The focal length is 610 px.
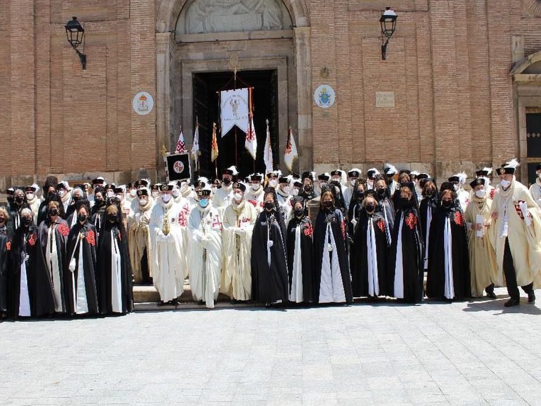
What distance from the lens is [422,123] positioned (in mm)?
16535

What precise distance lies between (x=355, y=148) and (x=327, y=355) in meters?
10.6

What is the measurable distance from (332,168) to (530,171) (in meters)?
5.59

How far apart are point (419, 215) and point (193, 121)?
8966 mm

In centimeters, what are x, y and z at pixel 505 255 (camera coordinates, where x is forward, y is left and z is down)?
(928, -356, 80)

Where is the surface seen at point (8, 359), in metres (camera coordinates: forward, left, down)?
(6.68, 2.86, 1.70)

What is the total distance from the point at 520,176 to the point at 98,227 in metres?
11.9

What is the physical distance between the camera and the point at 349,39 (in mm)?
16525

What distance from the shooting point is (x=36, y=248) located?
9464 millimetres

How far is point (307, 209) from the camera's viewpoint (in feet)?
33.3

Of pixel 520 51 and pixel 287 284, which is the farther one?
pixel 520 51

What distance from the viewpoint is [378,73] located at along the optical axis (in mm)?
16491

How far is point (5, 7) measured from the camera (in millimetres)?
17304

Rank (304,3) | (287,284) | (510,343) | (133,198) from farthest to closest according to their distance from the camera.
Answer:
1. (304,3)
2. (133,198)
3. (287,284)
4. (510,343)

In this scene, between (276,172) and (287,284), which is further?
(276,172)

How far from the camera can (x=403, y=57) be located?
16568 millimetres

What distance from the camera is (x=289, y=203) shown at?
433 inches

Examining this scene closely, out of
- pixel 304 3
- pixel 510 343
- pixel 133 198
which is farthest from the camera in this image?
pixel 304 3

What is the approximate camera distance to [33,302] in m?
9.39

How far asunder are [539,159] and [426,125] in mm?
3407

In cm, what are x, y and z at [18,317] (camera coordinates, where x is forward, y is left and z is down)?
(950, 390, 178)

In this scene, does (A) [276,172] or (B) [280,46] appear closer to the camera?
(A) [276,172]

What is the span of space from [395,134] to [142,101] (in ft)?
22.6
